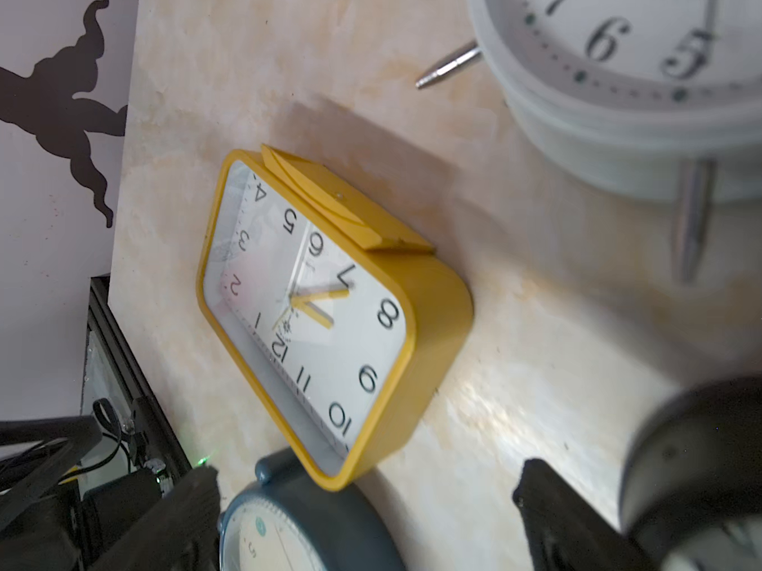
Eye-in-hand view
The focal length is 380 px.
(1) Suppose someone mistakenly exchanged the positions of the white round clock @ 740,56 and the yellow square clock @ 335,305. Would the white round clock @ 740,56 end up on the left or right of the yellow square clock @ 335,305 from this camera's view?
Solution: Left.
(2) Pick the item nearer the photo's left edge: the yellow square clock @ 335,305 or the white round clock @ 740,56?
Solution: The yellow square clock.
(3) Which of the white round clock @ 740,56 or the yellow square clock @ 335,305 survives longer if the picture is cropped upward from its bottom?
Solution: The white round clock.
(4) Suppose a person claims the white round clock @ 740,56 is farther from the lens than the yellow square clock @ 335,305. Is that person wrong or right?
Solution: Wrong.
